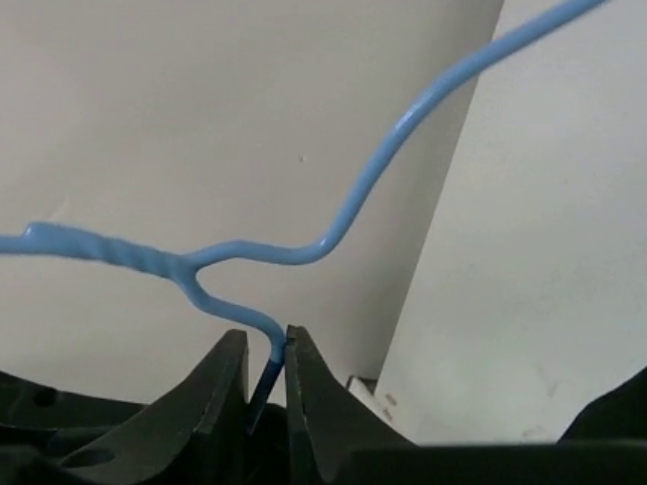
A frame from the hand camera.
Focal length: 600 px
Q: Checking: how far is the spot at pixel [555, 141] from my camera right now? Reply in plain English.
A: The camera sees the spot at pixel [555, 141] at a depth of 57.1 cm.
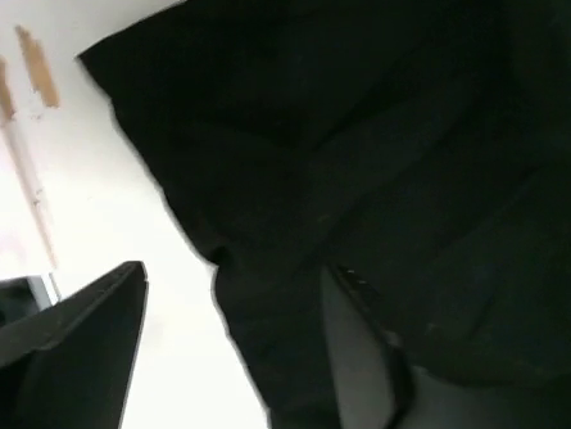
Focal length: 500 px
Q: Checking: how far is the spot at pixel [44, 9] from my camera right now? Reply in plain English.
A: The camera sees the spot at pixel [44, 9] at a depth of 19.0 cm.
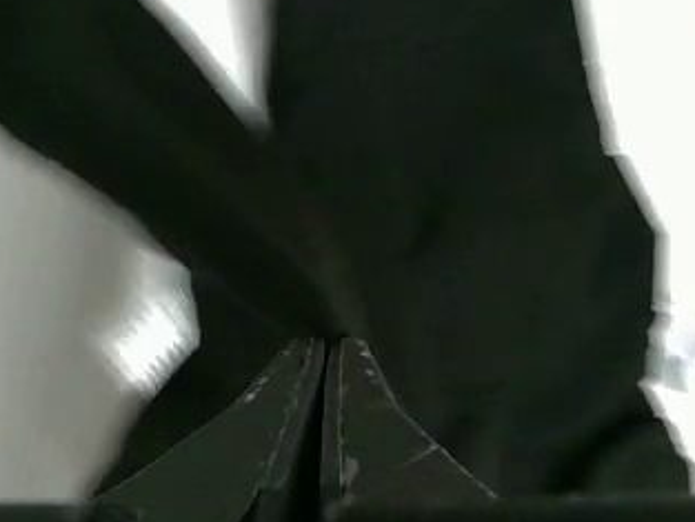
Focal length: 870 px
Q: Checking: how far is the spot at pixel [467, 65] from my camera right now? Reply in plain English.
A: The camera sees the spot at pixel [467, 65] at a depth of 46.2 cm.
